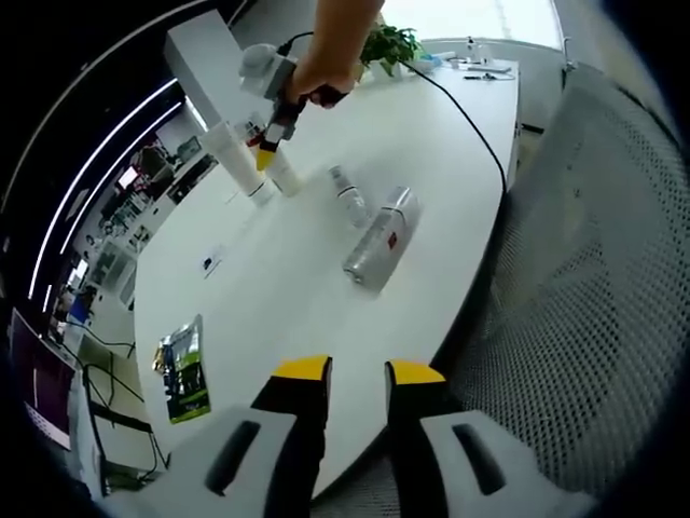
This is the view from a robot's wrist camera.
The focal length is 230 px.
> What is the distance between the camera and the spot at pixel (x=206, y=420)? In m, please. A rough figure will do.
0.18 metres.
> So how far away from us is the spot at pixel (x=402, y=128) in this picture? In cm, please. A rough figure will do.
41 centimetres.
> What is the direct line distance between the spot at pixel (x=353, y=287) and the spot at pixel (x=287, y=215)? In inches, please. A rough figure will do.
8 inches.
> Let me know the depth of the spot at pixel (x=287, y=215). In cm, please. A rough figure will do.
36 centimetres.
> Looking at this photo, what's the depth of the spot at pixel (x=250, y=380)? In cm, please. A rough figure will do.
20 centimetres.
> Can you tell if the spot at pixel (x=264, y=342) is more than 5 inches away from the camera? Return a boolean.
True
